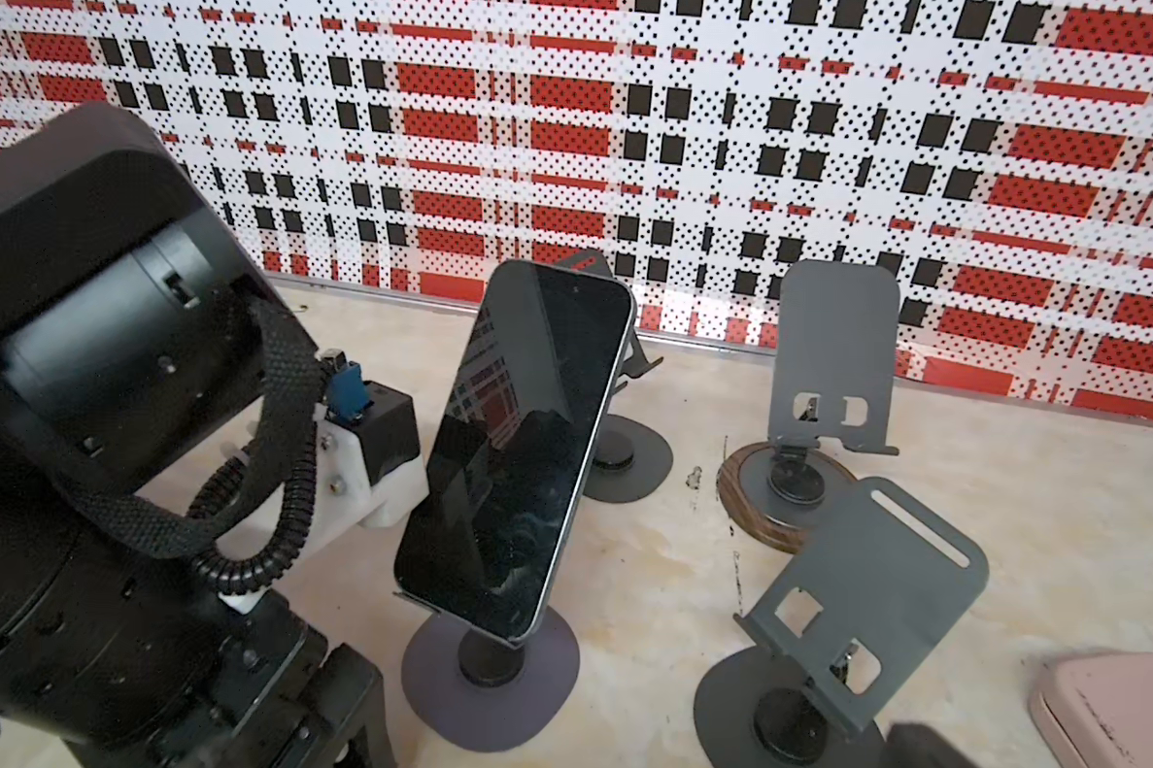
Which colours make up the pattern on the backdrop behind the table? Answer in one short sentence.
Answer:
The backdrop is patterned in red, black and white.
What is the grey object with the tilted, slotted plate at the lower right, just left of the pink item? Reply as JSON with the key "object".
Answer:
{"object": "phone stand"}
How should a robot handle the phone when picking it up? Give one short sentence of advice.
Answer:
Grip it gently by its side edges and avoid pressing on the glass screen.
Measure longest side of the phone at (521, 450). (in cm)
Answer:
14.5
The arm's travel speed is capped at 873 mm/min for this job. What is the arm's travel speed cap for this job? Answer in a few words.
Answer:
873 mm/min
